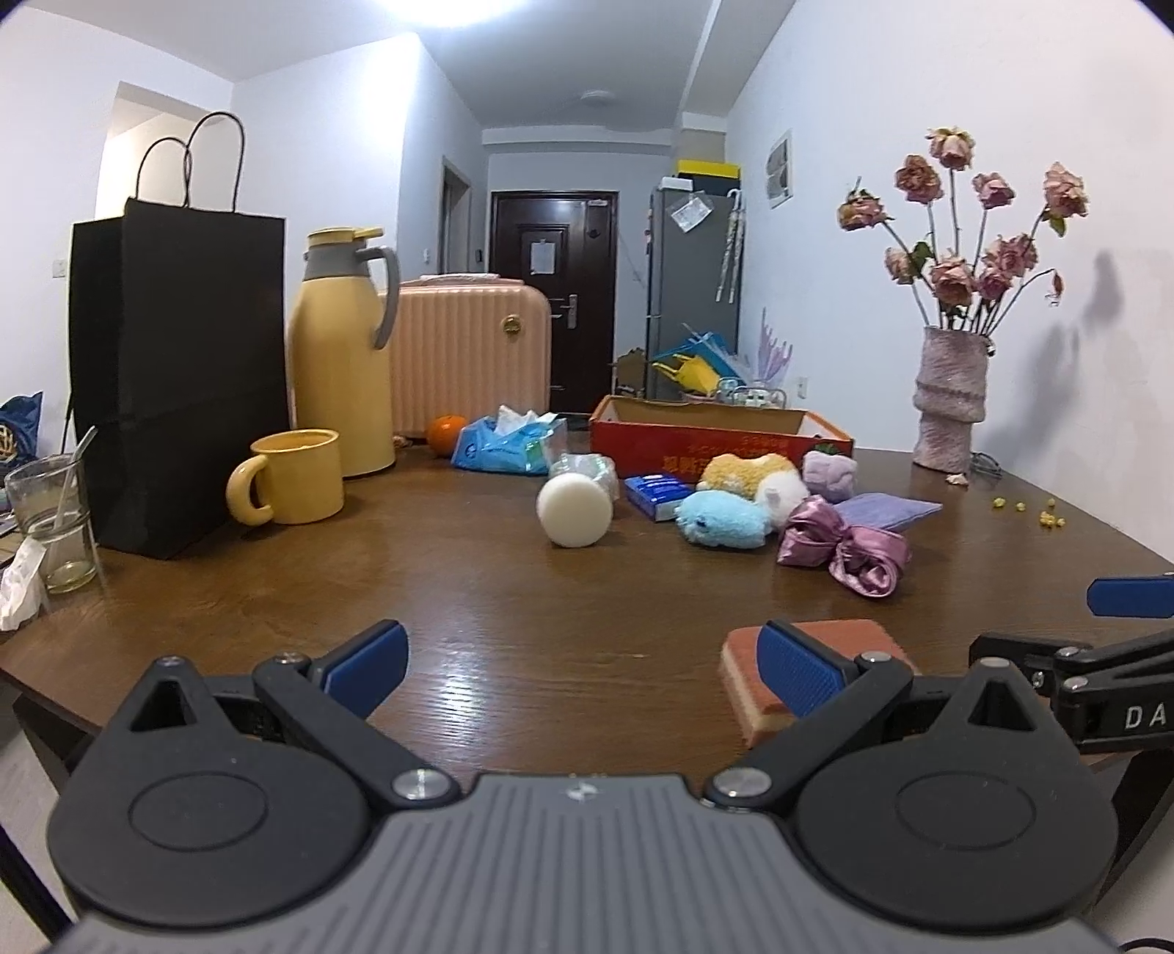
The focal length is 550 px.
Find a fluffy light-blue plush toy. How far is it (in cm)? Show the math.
Pixel: (711, 518)
Edge pixels: (677, 516), (770, 522)
Apparent span = sqrt((770 - 677)^2 + (522 - 516)^2) = 93 px
Actual span ≈ 8.5 cm
Depth = focal length * actual span / apparent span = 550 * 8.5 / 93 = 50.3 cm
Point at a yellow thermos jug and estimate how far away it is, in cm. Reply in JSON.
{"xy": [340, 326], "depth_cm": 58.5}
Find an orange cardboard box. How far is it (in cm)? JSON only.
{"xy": [642, 435], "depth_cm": 65.3}
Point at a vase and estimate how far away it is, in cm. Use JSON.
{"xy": [952, 379], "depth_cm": 73.6}
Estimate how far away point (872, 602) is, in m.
0.381
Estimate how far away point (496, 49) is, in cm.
262.7
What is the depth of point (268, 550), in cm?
43.5
